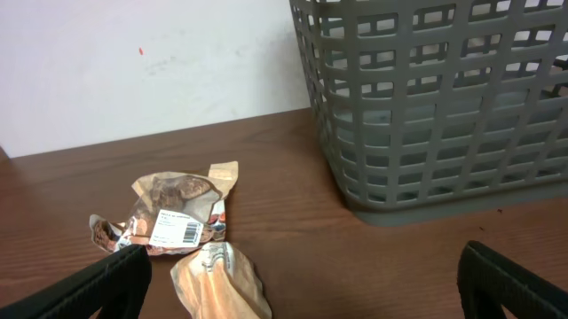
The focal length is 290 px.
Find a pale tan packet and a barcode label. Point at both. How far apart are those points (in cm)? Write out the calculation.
Pale tan packet: pixel (222, 285), depth ≈ 21.6 cm
Barcode label: pixel (173, 216), depth ≈ 31.2 cm
Gap across the image ≈ 8.1 cm
Depth gap = 31.2 - 21.6 = 9.6 cm
Straight-line distance = sqrt(gap across the image^2 + depth gap^2) = sqrt(8.1^2 + 9.6^2) = 12.6 cm
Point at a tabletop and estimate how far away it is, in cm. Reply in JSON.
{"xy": [293, 213], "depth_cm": 35.6}
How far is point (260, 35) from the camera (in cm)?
54.3
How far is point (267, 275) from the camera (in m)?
0.286
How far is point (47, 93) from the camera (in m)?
0.567
